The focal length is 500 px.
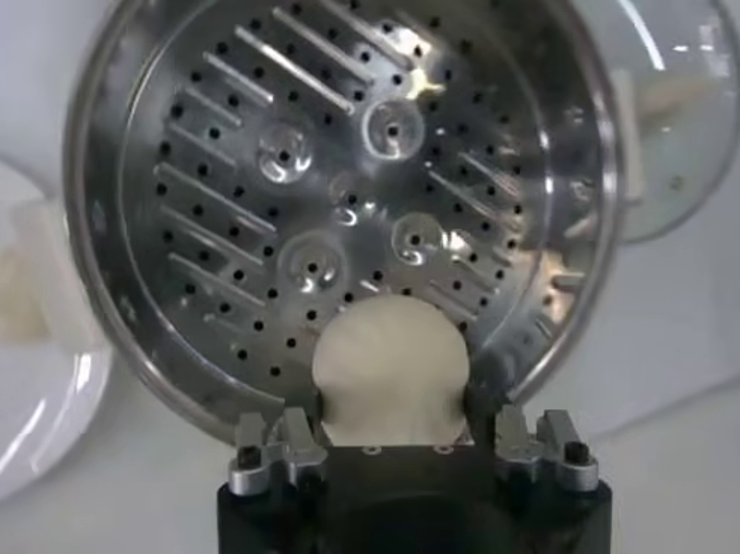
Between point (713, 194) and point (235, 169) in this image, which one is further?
point (713, 194)

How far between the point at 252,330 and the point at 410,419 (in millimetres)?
141

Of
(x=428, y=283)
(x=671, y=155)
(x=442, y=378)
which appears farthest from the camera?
(x=671, y=155)

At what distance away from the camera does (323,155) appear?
32.2cm

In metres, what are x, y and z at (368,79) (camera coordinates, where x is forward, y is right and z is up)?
(0.321, -0.001, 0.127)

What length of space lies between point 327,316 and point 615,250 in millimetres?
185

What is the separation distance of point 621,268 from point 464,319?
0.28 metres

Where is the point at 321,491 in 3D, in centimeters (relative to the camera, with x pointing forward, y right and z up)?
(14.1, -1.4, -6.2)

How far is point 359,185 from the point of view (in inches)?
12.96

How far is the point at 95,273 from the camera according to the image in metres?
0.24

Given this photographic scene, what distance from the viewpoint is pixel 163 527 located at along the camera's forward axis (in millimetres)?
475

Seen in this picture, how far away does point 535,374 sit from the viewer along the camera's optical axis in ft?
0.96

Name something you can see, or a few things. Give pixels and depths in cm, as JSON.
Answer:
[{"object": "cover", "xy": [672, 104], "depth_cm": 46.1}, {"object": "held baozi", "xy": [389, 369], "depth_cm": 23.1}]

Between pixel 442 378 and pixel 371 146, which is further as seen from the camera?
pixel 371 146

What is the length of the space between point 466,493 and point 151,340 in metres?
0.20

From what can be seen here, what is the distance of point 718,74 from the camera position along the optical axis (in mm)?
537

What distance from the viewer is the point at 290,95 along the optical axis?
314mm

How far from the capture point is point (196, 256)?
0.31 metres
